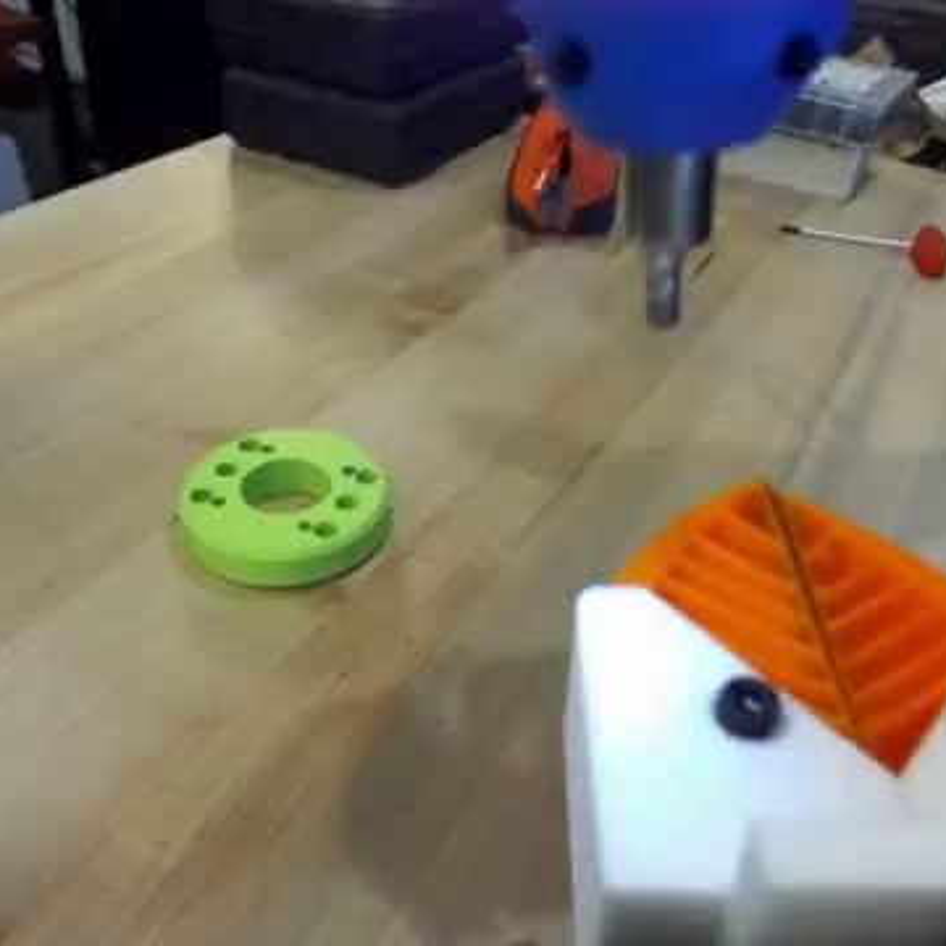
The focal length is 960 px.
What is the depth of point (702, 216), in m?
0.12
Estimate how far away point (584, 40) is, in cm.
10.6
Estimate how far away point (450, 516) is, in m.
0.44
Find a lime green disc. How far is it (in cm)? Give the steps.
Position in the image: (287, 490)
Opposite edges: (180, 509), (387, 509)
Size in the image = 387 - 180 = 207 px
Physical size ≈ 8.5 cm
Depth = focal length · physical size / size in the image = 960 · 8.5 / 207 = 39.4 cm
